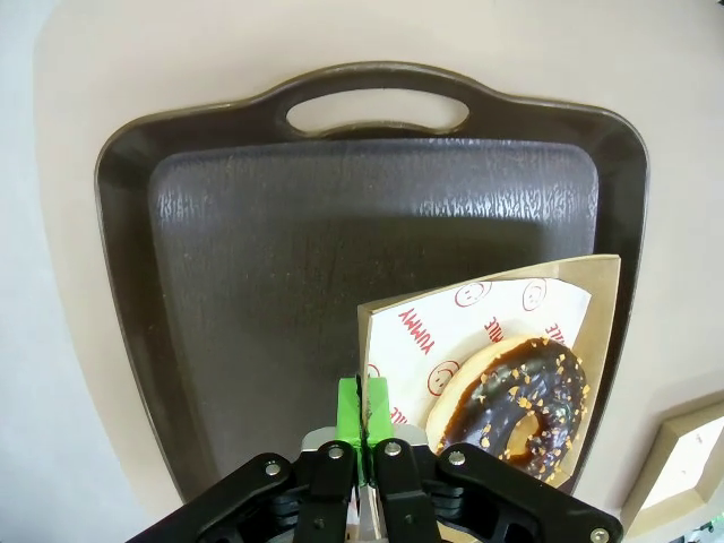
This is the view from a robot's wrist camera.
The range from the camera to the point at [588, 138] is 7.3 inches.
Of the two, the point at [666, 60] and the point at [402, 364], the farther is the point at [666, 60].
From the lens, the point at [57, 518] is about 12.3 inches away.
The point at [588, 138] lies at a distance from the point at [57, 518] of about 23.5 inches.
